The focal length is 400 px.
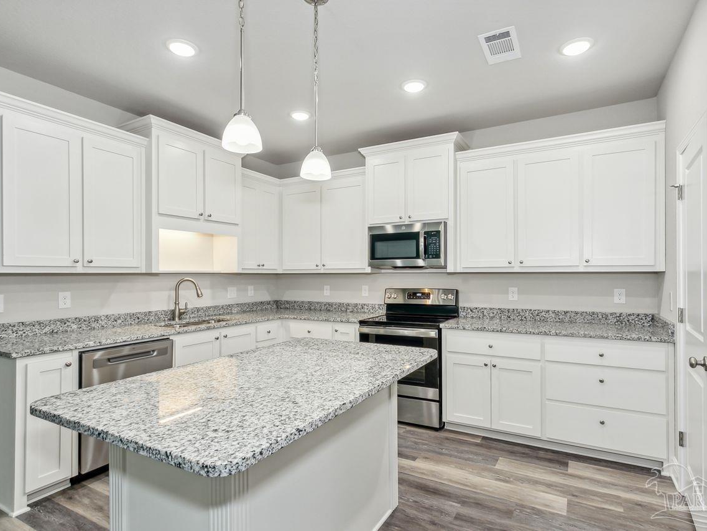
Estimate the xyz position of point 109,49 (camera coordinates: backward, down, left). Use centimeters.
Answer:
(-243, -129, 146)

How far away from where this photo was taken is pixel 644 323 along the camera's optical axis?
3.07 meters

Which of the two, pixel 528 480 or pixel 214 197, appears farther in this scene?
pixel 214 197

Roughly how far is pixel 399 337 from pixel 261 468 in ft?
7.65

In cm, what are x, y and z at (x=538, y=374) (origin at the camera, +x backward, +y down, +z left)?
(-296, 81, -137)

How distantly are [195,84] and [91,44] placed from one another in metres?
0.64

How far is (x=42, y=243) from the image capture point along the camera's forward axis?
254 centimetres

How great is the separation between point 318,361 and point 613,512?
1829 mm

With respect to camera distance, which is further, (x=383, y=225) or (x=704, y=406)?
(x=383, y=225)

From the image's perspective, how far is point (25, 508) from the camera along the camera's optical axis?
2278 millimetres

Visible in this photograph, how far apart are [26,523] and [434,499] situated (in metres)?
2.22

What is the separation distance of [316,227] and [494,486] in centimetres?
287

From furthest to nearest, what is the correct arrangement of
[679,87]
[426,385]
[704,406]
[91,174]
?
[426,385], [91,174], [679,87], [704,406]

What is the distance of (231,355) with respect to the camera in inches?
81.3

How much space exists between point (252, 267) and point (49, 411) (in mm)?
2987

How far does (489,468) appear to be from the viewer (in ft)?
8.82

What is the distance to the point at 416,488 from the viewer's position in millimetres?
2442

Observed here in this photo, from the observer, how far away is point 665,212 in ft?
9.01

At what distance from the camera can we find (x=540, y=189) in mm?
3197

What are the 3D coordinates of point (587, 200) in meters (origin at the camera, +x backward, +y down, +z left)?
(-3.01, -0.49, -1.77)

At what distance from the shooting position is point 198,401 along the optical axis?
133cm

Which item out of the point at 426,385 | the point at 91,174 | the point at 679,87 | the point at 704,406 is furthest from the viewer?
the point at 426,385

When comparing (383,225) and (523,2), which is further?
(383,225)
